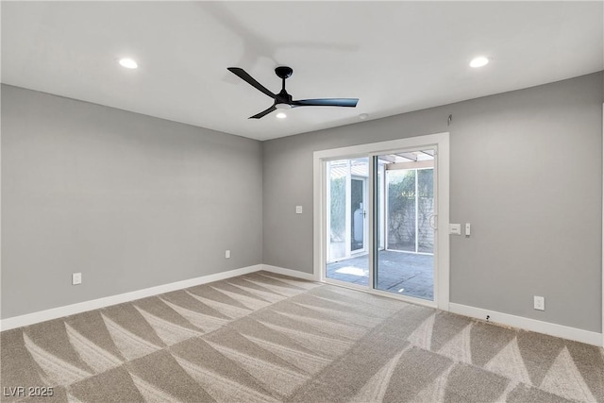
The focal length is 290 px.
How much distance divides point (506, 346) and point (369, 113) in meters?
3.04

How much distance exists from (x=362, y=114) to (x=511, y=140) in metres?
1.78

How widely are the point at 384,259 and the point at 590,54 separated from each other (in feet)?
10.1

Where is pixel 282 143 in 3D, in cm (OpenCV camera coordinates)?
(-36, -108, 540)

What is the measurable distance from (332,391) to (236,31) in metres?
2.68

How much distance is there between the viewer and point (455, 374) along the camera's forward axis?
7.38 feet

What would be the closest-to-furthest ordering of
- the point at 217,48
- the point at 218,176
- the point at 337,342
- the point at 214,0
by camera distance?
the point at 214,0 → the point at 217,48 → the point at 337,342 → the point at 218,176

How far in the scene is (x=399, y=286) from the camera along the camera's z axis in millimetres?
4219

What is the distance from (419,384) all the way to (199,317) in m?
2.38

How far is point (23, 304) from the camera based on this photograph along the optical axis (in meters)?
3.08

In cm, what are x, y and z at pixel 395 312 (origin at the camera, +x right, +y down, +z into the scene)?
(114, 135, 349)

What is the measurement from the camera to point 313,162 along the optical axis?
4953mm

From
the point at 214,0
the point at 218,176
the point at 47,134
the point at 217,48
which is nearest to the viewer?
the point at 214,0

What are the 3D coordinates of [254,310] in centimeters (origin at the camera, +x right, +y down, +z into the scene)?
(-59, 134, 356)

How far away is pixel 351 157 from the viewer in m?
4.60

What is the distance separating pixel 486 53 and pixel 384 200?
7.35 feet

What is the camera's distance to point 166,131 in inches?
169

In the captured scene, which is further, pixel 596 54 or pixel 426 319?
pixel 426 319

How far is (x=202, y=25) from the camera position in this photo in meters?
2.04

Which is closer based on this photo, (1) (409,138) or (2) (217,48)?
(2) (217,48)

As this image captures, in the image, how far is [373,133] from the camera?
168 inches

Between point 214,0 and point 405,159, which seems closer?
point 214,0

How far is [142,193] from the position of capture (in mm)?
4043
